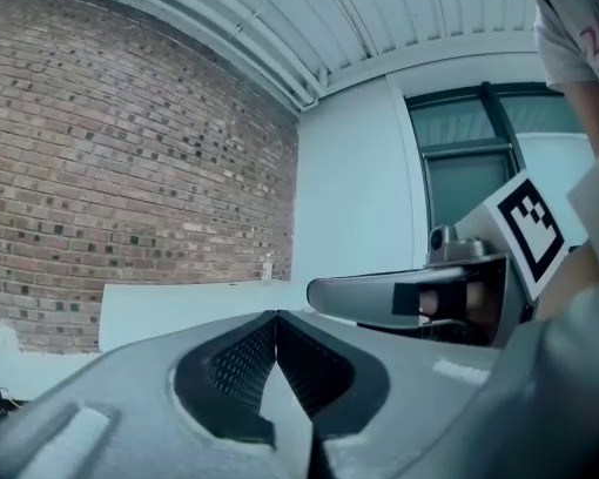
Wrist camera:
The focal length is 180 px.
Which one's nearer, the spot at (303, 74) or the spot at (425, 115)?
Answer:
the spot at (303, 74)
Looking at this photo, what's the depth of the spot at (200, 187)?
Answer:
0.95 metres
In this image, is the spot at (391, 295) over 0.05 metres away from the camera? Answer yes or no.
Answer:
yes
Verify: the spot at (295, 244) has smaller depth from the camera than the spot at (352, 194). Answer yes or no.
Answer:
no
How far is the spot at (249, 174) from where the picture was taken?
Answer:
1.28 metres
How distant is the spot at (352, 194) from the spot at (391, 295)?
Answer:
1.47 metres
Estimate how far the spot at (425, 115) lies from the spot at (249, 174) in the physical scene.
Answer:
1.91 metres
